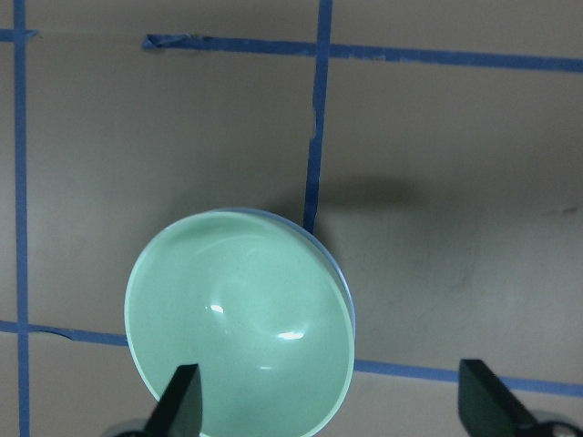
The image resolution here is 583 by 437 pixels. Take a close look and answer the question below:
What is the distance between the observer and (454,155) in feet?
1.043

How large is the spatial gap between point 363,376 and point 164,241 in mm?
195

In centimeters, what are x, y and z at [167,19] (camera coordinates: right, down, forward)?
(-9.8, -15.1, 32.1)

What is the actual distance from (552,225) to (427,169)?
0.104m

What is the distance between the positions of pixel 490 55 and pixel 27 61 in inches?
13.83

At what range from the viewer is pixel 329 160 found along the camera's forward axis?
32.5cm

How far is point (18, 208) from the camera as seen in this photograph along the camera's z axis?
0.342 m

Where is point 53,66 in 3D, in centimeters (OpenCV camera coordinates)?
(-19.0, -11.8, 32.9)

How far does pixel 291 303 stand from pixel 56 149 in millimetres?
225

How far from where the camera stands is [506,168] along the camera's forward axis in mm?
317

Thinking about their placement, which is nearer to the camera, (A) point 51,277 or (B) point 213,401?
(B) point 213,401

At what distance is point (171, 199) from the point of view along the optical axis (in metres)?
0.337

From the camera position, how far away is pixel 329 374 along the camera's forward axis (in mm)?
285

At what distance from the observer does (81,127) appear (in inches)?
13.16

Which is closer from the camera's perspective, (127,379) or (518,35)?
(518,35)

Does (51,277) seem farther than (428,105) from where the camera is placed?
Yes

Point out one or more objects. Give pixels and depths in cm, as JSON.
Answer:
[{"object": "green bowl", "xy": [237, 337], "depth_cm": 33.1}]

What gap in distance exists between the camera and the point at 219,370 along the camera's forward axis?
1.035 ft
